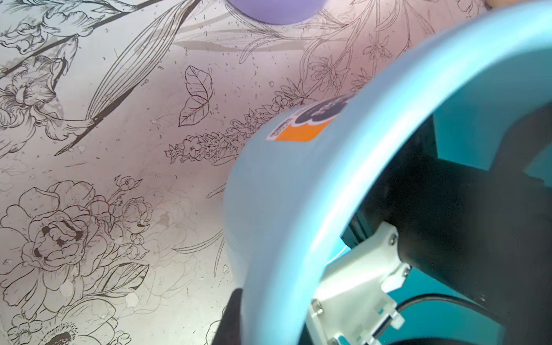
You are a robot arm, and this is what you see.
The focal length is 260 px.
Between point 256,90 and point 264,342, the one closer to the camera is point 264,342.
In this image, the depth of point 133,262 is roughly 24.8 cm.
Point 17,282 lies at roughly 22.7 cm from the camera.
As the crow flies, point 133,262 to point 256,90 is 20.5 cm.
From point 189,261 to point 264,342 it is 21.2 cm.
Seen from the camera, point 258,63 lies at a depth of 29.9 cm.
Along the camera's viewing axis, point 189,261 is 25.8 cm out.
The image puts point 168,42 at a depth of 27.9 cm.
